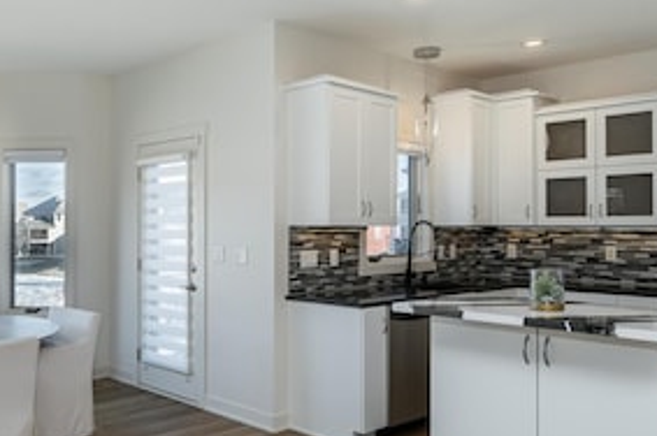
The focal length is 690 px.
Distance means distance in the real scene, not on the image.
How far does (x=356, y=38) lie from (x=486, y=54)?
1.16 m

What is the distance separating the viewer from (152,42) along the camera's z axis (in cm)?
499

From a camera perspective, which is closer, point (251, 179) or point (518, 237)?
point (251, 179)

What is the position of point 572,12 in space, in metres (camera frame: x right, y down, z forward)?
(1.51, -1.30, 4.67)

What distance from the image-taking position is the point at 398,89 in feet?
18.6

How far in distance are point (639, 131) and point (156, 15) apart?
11.8 feet

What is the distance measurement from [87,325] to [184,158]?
1.54 m

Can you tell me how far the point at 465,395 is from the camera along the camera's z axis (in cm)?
301

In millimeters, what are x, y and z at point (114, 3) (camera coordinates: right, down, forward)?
(-1312, -1306, 4124)

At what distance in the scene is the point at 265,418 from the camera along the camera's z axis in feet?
15.2

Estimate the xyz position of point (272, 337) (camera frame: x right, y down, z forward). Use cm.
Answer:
(-39, 80, 462)

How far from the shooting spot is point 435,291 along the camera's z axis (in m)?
5.66

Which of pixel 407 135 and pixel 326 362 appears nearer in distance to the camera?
pixel 326 362

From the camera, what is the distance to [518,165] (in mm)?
5958

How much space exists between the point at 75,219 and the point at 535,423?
4.31m

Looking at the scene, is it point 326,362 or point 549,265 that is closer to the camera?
point 326,362

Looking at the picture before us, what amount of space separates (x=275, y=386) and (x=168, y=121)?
7.36ft

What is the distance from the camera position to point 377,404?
4434mm

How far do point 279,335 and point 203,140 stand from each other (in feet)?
5.10

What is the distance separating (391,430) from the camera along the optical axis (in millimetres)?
4674

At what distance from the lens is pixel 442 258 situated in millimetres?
6207
